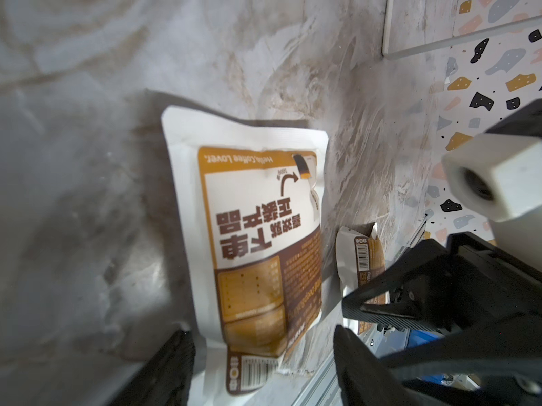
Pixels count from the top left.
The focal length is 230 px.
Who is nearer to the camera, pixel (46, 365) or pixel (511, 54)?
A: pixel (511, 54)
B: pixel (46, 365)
B
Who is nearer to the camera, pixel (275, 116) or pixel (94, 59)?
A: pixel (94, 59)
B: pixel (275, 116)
A
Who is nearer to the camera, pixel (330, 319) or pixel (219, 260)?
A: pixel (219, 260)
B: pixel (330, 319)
A
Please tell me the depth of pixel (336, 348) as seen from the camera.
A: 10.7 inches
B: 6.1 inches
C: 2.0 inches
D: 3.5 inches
D
